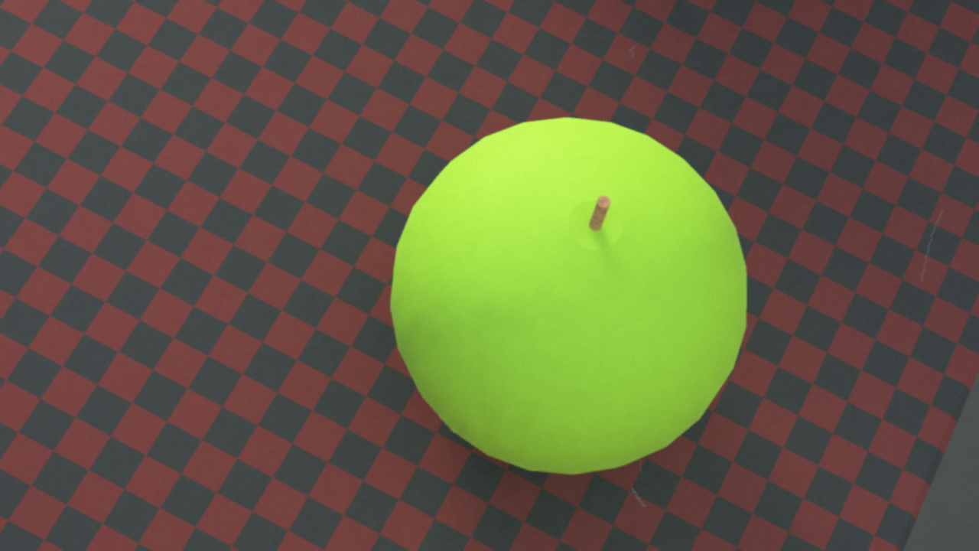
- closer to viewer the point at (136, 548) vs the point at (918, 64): The point at (136, 548).
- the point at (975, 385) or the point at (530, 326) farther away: The point at (975, 385).
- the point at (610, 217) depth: 355 millimetres.
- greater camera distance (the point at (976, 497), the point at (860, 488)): The point at (976, 497).
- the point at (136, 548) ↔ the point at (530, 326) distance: 100 millimetres.
